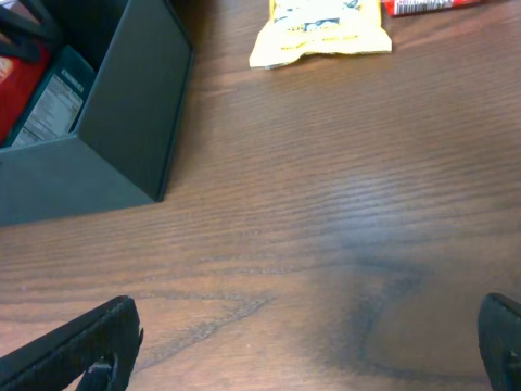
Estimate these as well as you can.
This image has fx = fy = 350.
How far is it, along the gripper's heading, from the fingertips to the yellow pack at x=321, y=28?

Approximately 23.0 cm.

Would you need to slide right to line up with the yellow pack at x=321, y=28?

yes

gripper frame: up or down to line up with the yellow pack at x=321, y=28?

Up.

